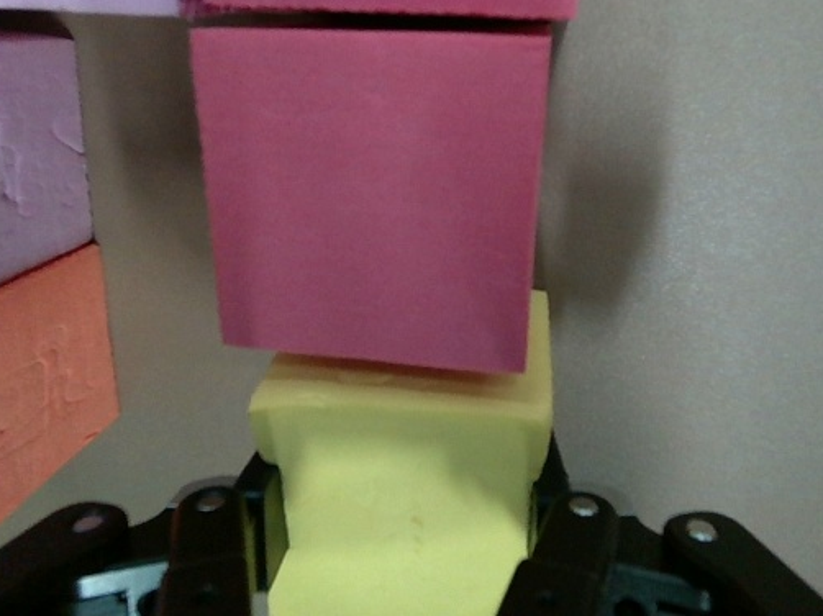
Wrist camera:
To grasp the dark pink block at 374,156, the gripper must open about 57 mm.
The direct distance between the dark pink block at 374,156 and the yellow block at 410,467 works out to 65 mm.
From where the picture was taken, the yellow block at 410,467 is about 129 mm away.
